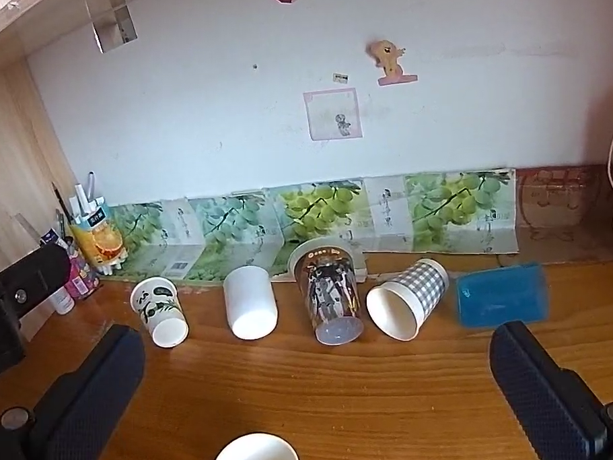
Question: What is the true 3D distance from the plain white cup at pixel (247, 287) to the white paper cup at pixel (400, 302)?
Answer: 19.6 centimeters

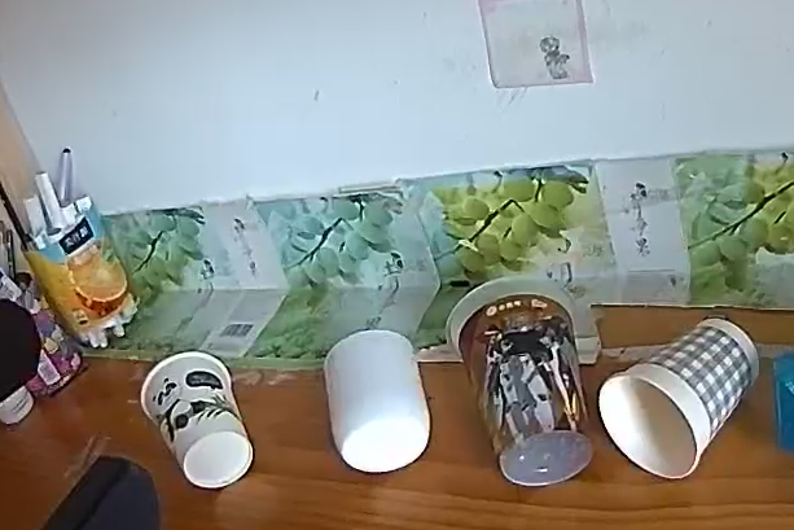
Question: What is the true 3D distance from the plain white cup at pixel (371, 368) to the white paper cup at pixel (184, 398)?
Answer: 14.1 centimeters

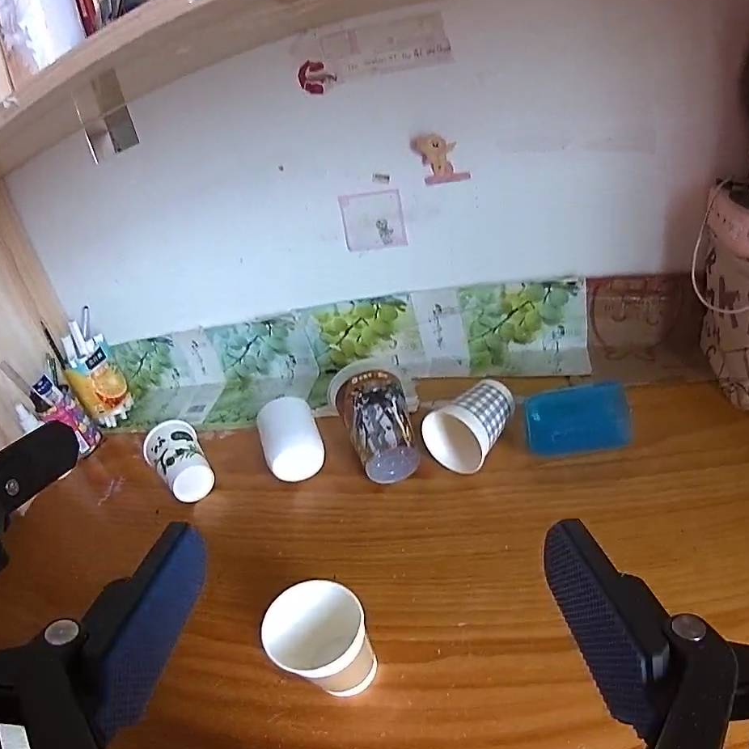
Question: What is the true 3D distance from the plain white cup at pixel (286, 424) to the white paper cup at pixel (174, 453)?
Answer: 13.9 centimeters

